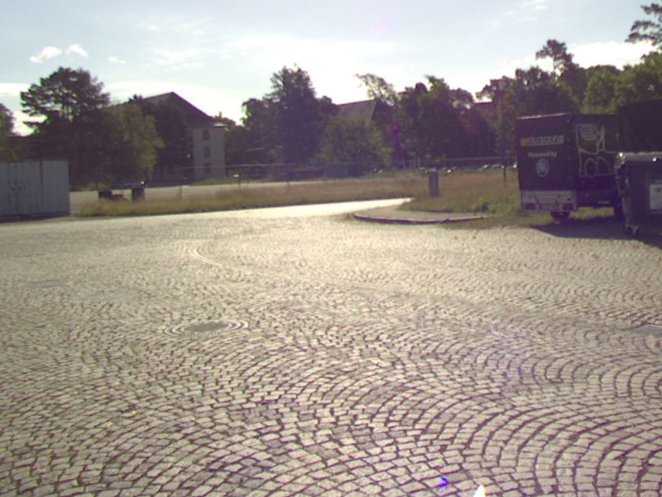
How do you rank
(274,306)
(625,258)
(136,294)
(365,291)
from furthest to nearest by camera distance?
(625,258), (136,294), (365,291), (274,306)

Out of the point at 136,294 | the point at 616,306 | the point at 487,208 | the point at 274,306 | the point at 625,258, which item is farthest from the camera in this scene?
the point at 487,208

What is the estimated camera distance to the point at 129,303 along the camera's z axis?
370 inches

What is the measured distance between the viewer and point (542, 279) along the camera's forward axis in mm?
9654

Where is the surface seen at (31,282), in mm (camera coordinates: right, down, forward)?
(-4240, 450, 12259)

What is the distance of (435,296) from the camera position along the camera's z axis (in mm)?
9180

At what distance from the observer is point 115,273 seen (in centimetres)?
1297

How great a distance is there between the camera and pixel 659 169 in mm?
13351

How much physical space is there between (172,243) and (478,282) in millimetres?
9894

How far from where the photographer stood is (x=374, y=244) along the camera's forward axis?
15.0 metres

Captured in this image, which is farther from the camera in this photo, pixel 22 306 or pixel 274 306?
pixel 22 306

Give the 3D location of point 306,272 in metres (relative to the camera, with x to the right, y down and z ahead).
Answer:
(-0.33, 0.32, 12.24)

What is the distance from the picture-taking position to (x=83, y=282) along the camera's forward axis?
469 inches

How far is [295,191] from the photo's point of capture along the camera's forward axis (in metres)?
46.2

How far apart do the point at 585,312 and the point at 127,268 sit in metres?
8.02

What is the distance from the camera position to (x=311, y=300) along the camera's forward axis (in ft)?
29.6

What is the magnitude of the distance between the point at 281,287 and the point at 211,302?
1.48 metres

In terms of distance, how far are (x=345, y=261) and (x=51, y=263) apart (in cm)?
553

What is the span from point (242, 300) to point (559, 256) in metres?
4.74

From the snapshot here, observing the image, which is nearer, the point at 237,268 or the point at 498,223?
the point at 237,268

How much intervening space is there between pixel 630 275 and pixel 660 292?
3.91 feet

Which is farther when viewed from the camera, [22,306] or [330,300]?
[22,306]

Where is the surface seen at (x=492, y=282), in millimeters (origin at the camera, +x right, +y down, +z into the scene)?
(1952, 401, 9852)
